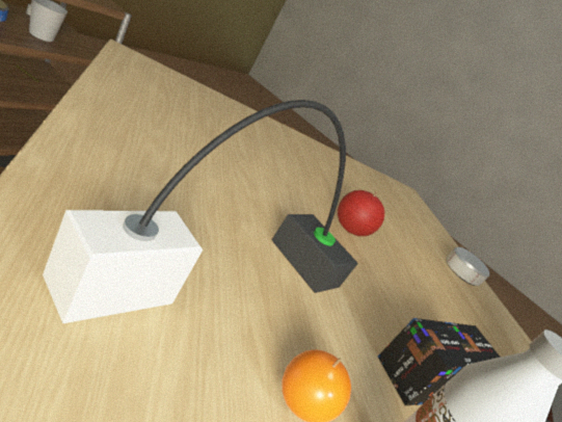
Prompt: Give me the depth of the can at 466,266. A rough figure will do.
Response: 0.83 meters

Prompt: Give me the depth of point 89,271. A rough figure will do.
Response: 0.31 meters

Prompt: Give me the depth of the bottle at 482,412. A rough figure will do.
Response: 0.27 meters

Prompt: Give me the depth of point 315,176. A rough figure will do.
Response: 0.88 meters

Prompt: Give me the depth of point 133,208. A rough figure will do.
Response: 0.49 meters

Prompt: Give me the depth of the box at 431,357. A rough figure will do.
Response: 0.44 meters

